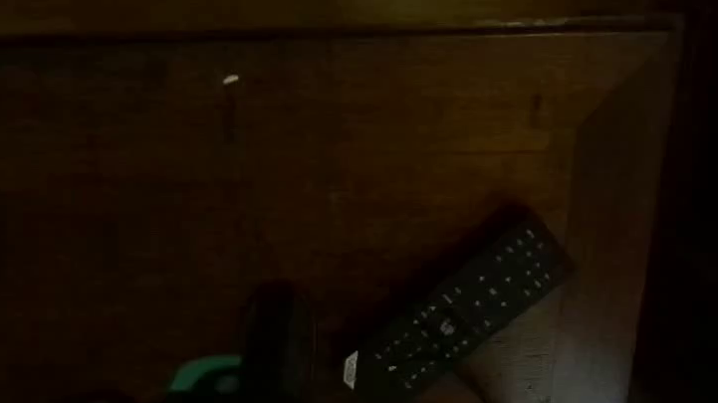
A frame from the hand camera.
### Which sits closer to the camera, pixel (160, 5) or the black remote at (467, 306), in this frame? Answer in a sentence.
Of the black remote at (467, 306) and pixel (160, 5), the one nearer the lens is pixel (160, 5).

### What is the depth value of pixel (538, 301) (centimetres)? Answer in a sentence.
Pixel (538, 301) lies at roughly 46.3 cm from the camera.

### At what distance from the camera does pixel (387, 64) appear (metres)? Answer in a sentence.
From the viewpoint of this photo, pixel (387, 64) is 0.415 m away.

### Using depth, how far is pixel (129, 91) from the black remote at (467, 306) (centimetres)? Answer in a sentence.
distance from pixel (129, 91) to the black remote at (467, 306) is roughly 23.8 cm

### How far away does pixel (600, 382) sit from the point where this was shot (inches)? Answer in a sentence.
Looking through the camera, pixel (600, 382) is about 20.5 in away.

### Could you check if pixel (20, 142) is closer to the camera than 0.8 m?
yes

